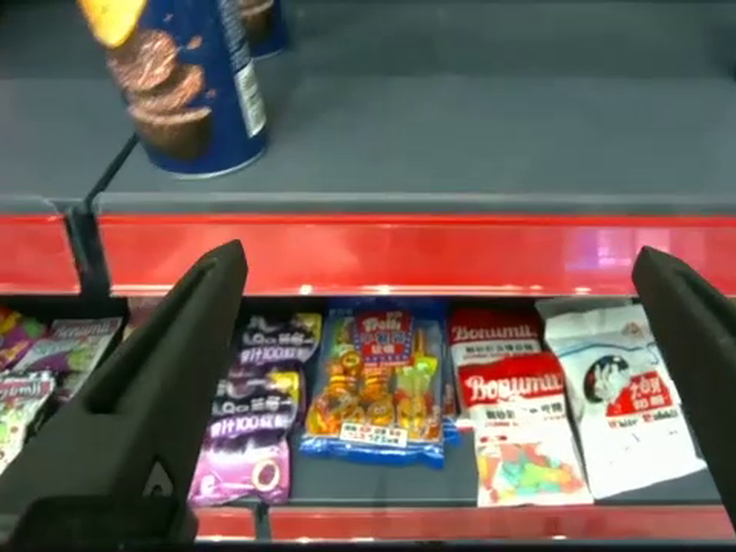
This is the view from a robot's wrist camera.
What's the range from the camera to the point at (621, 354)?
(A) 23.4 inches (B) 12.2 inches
(A) 23.4 inches
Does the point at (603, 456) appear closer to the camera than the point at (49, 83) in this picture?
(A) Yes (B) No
(B) No
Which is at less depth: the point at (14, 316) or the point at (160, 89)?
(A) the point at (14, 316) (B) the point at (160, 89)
(B) the point at (160, 89)
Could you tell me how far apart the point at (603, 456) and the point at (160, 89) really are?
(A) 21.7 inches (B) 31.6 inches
(A) 21.7 inches
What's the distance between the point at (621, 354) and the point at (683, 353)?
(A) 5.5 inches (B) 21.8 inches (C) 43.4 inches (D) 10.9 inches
(B) 21.8 inches
